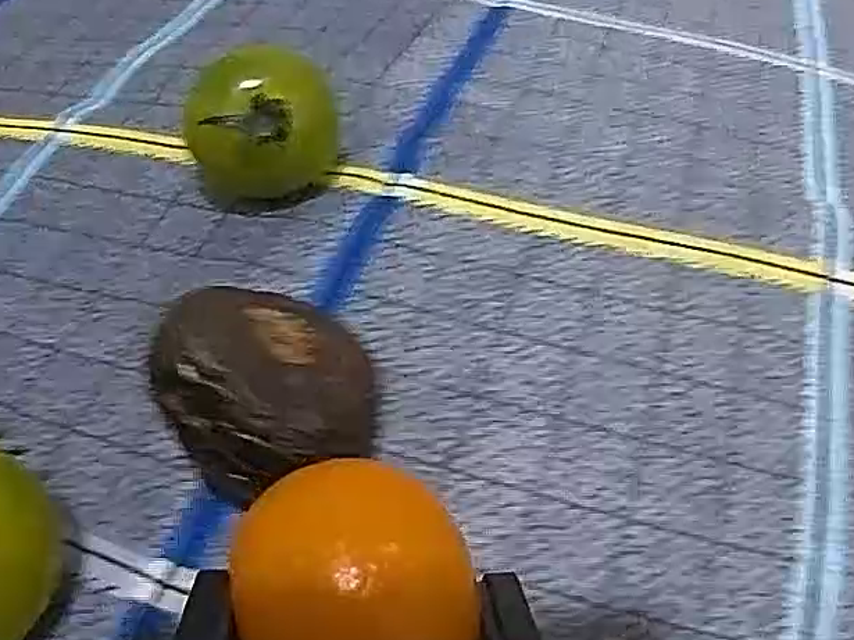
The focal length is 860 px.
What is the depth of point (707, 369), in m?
0.157
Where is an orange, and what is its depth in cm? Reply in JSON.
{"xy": [347, 561], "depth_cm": 10.2}
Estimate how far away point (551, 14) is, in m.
0.256
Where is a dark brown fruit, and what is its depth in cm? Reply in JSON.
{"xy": [264, 388], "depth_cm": 12.9}
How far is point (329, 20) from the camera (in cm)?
26.2
